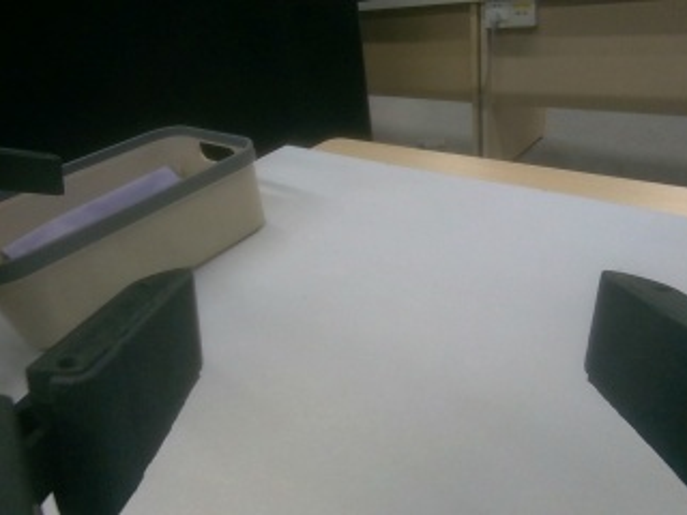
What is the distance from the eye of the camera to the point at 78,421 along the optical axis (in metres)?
0.061

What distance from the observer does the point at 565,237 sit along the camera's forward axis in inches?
15.62

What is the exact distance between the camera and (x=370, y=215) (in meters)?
0.487

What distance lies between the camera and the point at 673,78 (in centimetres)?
137.0

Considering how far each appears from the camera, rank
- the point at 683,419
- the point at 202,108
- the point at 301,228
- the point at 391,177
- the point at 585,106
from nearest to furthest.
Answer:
the point at 683,419, the point at 301,228, the point at 391,177, the point at 202,108, the point at 585,106

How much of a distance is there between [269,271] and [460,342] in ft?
0.630

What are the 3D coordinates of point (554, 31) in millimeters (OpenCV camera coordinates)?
(693, -742, 1510)

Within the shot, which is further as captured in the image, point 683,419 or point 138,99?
point 138,99

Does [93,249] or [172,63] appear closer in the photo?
[93,249]

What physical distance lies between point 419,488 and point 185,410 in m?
0.159

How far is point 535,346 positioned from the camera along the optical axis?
30.2cm

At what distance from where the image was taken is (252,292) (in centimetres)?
40.7

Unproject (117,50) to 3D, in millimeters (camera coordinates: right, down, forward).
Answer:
(-462, -424, 954)

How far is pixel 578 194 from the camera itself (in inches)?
19.28

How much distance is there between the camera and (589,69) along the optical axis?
59.34 inches

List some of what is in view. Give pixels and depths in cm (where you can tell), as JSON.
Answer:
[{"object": "basket", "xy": [140, 228], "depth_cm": 39.6}, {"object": "cloth", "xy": [95, 209]}]

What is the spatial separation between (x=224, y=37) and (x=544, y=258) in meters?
0.984
